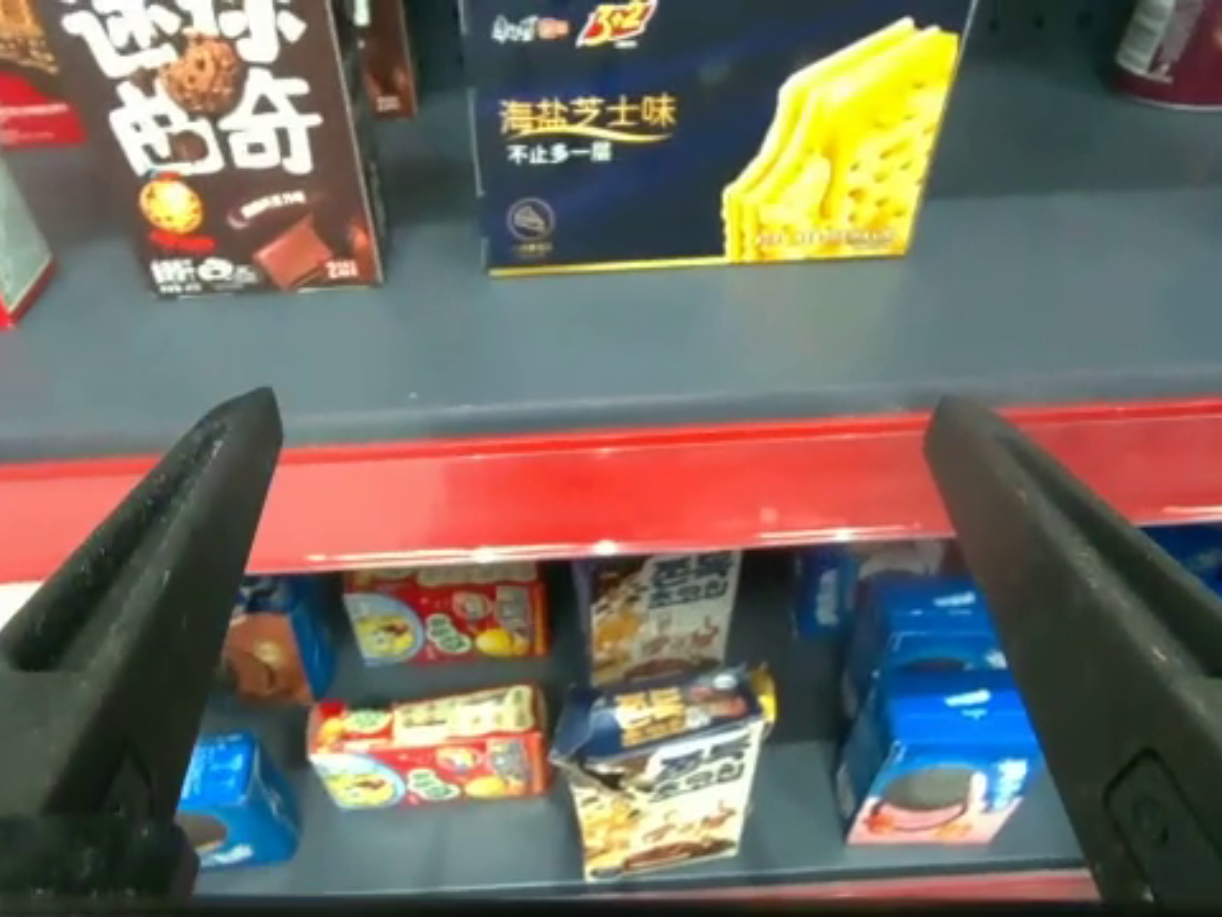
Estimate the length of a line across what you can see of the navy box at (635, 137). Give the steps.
Actual size: about 15.0 cm
Endpoints: (474, 137), (933, 137)
Apparent size = 933 - 474 = 459 px
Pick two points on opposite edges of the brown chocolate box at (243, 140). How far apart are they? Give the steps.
Actual size: about 8.2 cm
Endpoints: (95, 149), (367, 134)
Apparent size = sqrt((367 - 95)^2 + (149 - 134)^2) = 272 px
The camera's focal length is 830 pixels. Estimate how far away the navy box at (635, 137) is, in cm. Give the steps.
Distance = focal length * actual size / apparent size = 830 * 15.0 / 459 = 27.1 cm
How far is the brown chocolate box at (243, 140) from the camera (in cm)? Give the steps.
Distance = focal length * actual size / apparent size = 830 * 8.2 / 272 = 25.0 cm
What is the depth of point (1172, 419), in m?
0.249
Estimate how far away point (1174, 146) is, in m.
0.363
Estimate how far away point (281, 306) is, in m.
0.287
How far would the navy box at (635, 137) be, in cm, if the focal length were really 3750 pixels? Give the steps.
Distance = focal length * actual size / apparent size = 3750 * 15.0 / 459 = 122.5 cm
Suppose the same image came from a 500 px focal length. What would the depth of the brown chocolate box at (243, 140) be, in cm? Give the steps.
Distance = focal length * actual size / apparent size = 500 * 8.2 / 272 = 15.1 cm
